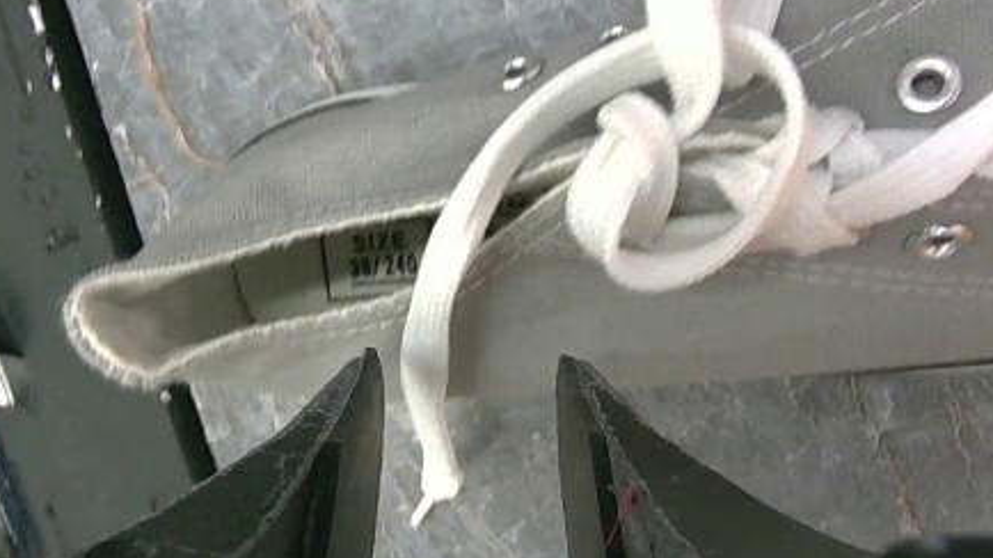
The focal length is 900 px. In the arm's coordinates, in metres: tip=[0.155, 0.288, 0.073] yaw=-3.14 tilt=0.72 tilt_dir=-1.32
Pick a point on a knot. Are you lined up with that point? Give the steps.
Knot: at (625, 186)
Going straight down, the gripper lands at: (485, 360)
Offset right in the picture ~ 0.026 m
Offset up in the picture ~ 0.035 m
Picture right, in the arm's axes = (cos(yaw), sin(yaw)) = (cos(-3.14), sin(-3.14)) = (-1.000, -0.002)
Picture up, in the arm's axes = (-sin(yaw), cos(yaw)) = (0.002, -1.000)
Move = offset right * picture right + offset up * picture up = 0.026 * (-1.000, -0.002) + 0.035 * (0.002, -1.000) = (-0.026, -0.035) m
New position = tip + move = (0.155, 0.288) + (-0.026, -0.035) = (0.129, 0.253) m
Distance to move = sqrt((-0.026)**2 + (-0.035)**2) = 0.044 m
Lined up (within 0.02 m)? 0.044 >= 0.02, so no
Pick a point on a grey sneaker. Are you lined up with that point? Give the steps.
Grey sneaker: at (925, 147)
Going straight down, the gripper lands at: (485, 360)
Offset right in the picture ~ 0.066 m
Offset up in the picture ~ 0.040 m
Picture right, in the arm's axes = (cos(yaw), sin(yaw)) = (cos(-3.14), sin(-3.14)) = (-1.000, -0.002)
Picture up, in the arm's axes = (-sin(yaw), cos(yaw)) = (0.002, -1.000)
Move = offset right * picture right + offset up * picture up = 0.066 * (-1.000, -0.002) + 0.040 * (0.002, -1.000) = (-0.066, -0.040) m
New position = tip + move = (0.155, 0.288) + (-0.066, -0.040) = (0.089, 0.248) m
Distance to move = sqrt((-0.066)**2 + (-0.040)**2) = 0.077 m
Lined up (within 0.02 m)? 0.077 >= 0.02, so no
